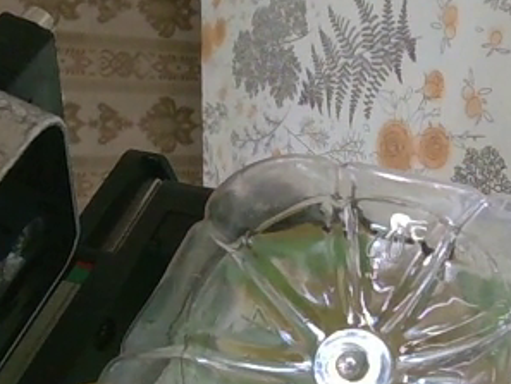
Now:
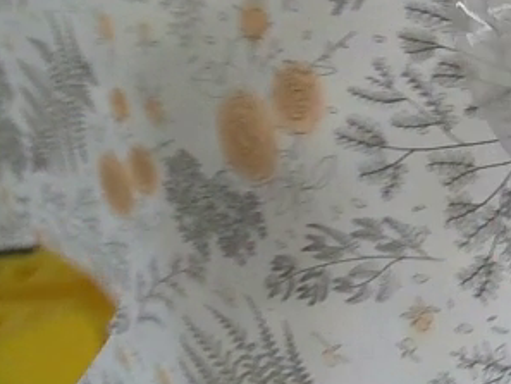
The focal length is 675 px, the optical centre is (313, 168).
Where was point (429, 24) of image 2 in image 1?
out of view
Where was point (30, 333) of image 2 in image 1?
hidden
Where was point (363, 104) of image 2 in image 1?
out of view
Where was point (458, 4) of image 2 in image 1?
out of view
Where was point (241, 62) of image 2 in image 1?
out of view
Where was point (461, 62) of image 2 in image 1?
out of view
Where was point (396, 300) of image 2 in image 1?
out of view
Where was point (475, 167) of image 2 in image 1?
out of view
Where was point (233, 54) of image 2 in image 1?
out of view
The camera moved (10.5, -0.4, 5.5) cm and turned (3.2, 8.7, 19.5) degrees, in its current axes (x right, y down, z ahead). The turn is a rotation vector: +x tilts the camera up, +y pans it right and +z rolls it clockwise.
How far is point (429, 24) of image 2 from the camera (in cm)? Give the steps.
Same point in image 1: out of view, so can't triangulate
Depth ≈ 21.4 cm
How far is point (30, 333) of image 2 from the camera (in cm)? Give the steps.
Same point in image 1: hidden, so can't triangulate
Depth ≈ 17.9 cm
